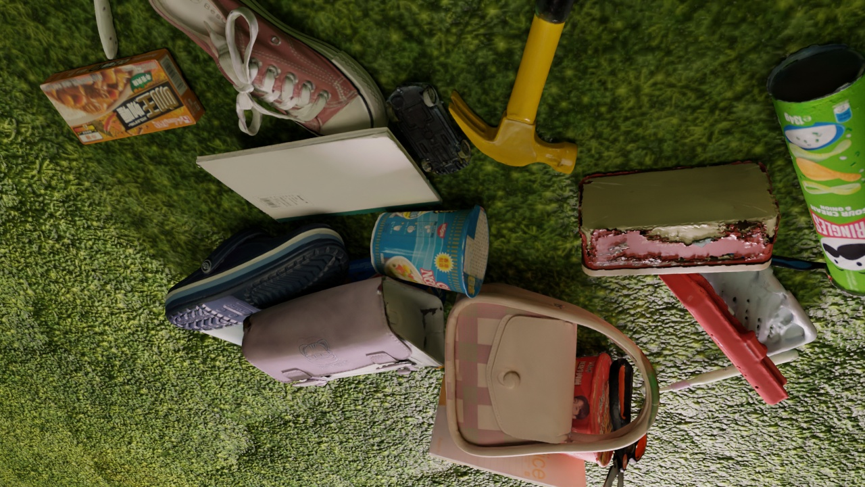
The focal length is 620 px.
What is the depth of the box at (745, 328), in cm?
65.8
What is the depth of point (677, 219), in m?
0.537
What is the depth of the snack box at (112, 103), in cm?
64.2
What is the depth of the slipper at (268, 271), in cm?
74.6
